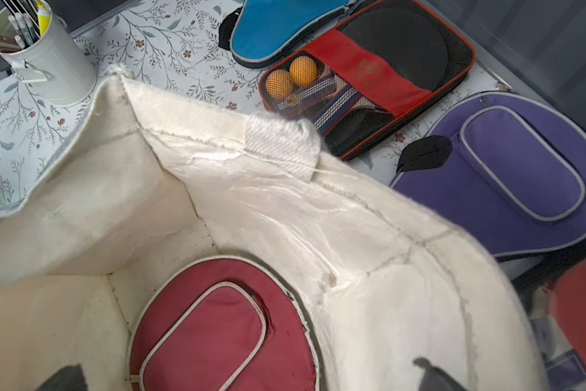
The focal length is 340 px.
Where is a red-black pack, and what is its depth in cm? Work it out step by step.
Position in the image: (364, 80)
Edges: (334, 27), (403, 126)
Span in pixels = sqrt((403 - 334)^2 + (126 - 27)^2) = 121 px
Actual span ≈ 17.1 cm
Distance = focal length * actual span / span in pixels = 340 * 17.1 / 121 = 48.0 cm
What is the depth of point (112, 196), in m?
0.214
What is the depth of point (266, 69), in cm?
53.3
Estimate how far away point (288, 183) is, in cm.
19.3
